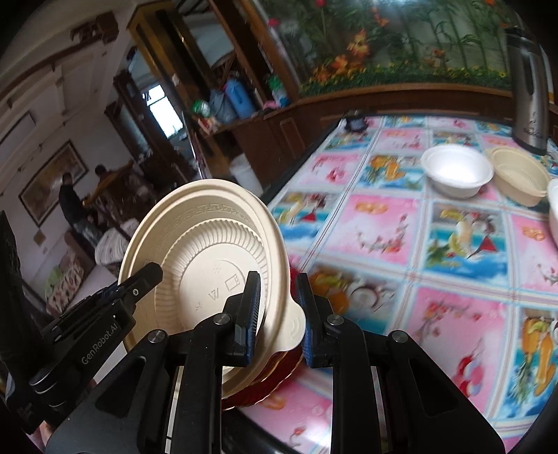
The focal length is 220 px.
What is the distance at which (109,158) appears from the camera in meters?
3.539

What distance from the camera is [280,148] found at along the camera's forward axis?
5.059 ft

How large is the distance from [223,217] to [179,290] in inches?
3.16

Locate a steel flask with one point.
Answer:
(527, 91)

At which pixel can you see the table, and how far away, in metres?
(384, 224), 0.281 metres

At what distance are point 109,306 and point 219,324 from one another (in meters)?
0.071

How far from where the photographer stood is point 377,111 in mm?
1067

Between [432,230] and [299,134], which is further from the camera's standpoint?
[299,134]

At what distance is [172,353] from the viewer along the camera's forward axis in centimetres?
6.3

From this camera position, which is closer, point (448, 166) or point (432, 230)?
point (432, 230)

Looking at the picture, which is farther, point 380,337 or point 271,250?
point 271,250

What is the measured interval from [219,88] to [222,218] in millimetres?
1916

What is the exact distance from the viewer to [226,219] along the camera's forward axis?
0.156m

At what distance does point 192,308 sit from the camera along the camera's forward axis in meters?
0.162

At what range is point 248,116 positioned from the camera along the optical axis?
1550 millimetres

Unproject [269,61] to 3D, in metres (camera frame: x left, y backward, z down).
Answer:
(0.050, -1.173, -1.164)

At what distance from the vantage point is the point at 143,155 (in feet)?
12.022

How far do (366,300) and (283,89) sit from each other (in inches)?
58.97

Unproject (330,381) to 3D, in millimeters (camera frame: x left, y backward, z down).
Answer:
(-53, -165, 149)
